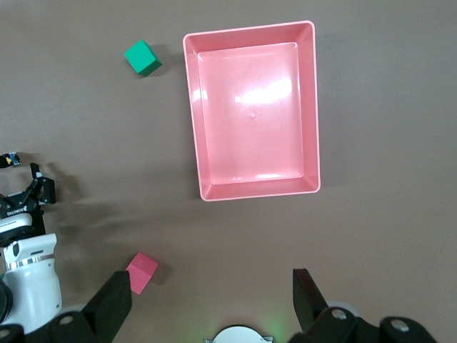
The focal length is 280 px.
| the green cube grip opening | 54 mm |
